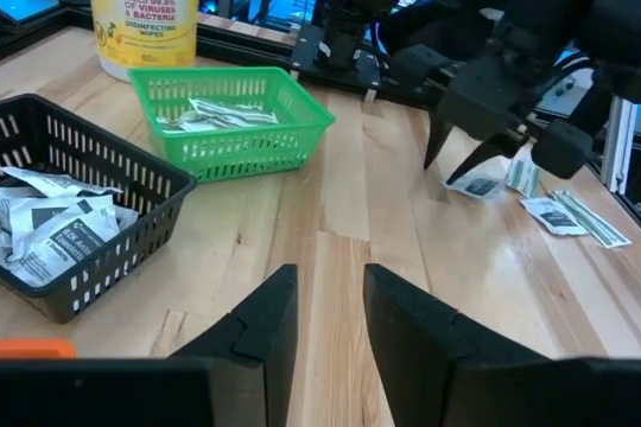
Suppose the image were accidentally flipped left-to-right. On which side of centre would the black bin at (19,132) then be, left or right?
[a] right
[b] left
a
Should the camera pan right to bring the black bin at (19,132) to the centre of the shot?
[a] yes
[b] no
b
